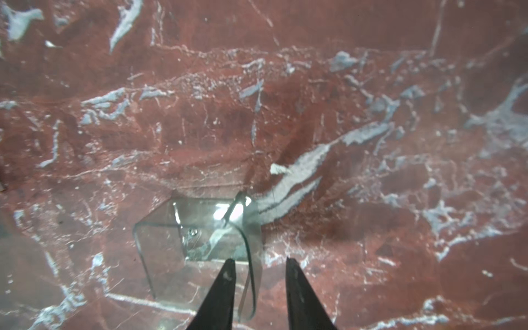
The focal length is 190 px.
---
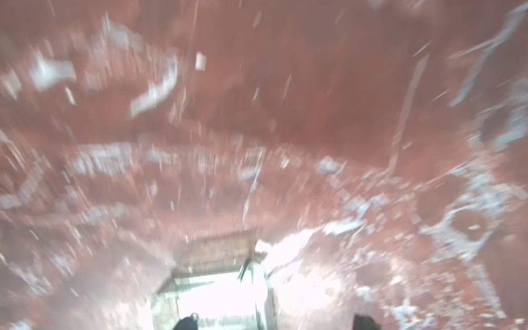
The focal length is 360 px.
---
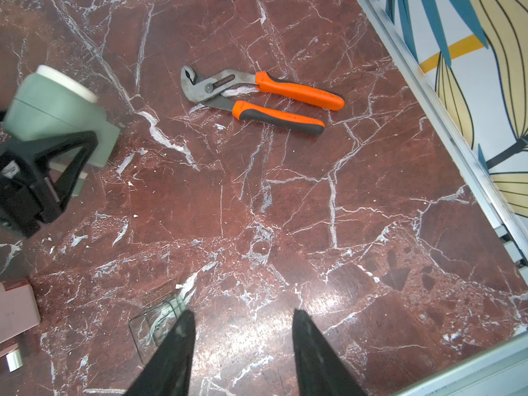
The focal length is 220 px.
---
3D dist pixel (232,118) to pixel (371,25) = 0.205 metres
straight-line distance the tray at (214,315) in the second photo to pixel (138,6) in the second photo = 0.166 metres
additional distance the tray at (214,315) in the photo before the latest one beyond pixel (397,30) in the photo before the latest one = 0.029 metres
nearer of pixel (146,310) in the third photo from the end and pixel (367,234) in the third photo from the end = pixel (367,234) in the third photo from the end
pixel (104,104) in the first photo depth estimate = 0.102 metres
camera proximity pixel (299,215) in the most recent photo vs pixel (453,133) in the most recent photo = pixel (299,215) in the most recent photo
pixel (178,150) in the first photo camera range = 0.103 metres
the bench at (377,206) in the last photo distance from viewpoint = 0.277 metres
